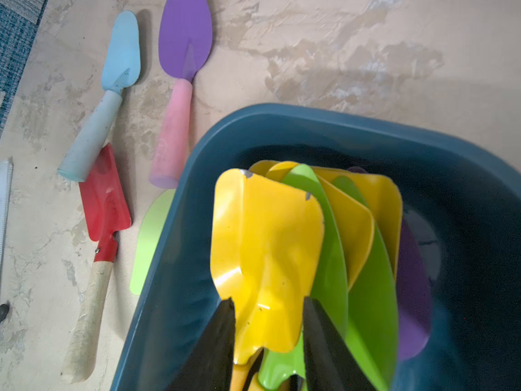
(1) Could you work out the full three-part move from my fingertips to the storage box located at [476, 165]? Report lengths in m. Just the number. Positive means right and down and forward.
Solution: 0.075, -0.056, 0.015
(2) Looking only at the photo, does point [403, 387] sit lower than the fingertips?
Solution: yes
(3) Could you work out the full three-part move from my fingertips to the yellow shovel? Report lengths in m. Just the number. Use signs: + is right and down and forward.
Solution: -0.001, -0.003, 0.032
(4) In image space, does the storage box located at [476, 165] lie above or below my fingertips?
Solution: above
